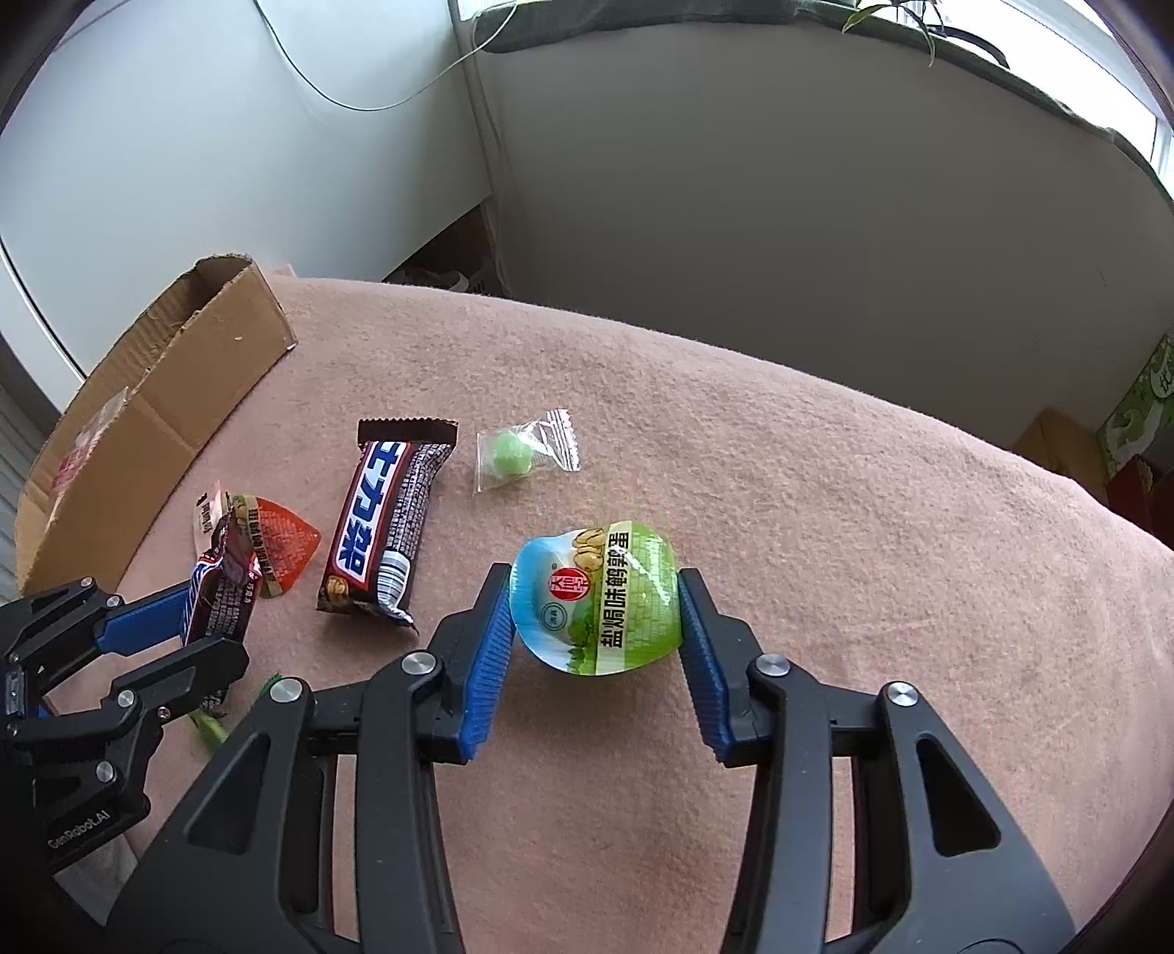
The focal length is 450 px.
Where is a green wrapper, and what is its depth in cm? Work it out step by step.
Pixel: (593, 597)
Opposite edges: (513, 617), (675, 586)
Apparent size = √((675 - 513)² + (617 - 586)²) = 165 px
True size ≈ 4.1 cm
Depth = focal length · true size / apparent size = 450 · 4.1 / 165 = 11.2 cm
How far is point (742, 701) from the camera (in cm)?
7.0
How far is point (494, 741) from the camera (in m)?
0.111
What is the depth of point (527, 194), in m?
0.619
